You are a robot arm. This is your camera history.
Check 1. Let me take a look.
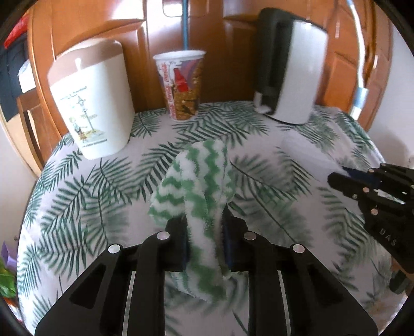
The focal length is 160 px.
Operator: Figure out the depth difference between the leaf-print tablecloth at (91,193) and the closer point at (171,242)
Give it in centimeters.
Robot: 11.0
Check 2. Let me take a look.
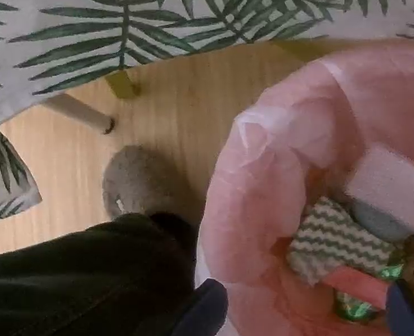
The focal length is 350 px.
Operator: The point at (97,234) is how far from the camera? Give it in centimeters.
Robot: 29.5
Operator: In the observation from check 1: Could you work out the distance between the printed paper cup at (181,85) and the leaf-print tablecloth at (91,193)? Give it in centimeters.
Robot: 22.0
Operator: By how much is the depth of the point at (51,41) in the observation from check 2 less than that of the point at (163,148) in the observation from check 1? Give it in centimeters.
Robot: 9.6
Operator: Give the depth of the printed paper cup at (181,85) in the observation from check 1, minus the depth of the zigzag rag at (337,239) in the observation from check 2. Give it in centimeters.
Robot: -13.1
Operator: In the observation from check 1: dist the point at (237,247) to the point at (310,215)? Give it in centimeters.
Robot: 14.6
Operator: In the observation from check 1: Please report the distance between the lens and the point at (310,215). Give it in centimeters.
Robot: 16.2
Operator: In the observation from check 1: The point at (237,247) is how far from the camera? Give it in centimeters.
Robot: 7.4
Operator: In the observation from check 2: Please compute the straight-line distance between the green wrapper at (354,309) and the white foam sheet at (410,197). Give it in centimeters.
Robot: 16.0
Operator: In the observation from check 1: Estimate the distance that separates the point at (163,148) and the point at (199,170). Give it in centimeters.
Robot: 14.2
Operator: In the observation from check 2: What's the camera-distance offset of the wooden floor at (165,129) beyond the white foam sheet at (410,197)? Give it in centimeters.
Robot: 22.2
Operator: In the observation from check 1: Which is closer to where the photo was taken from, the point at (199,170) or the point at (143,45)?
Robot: point at (199,170)
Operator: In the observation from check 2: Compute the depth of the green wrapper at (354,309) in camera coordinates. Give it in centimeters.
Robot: 37.6
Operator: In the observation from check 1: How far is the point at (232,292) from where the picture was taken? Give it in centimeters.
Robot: 11.3
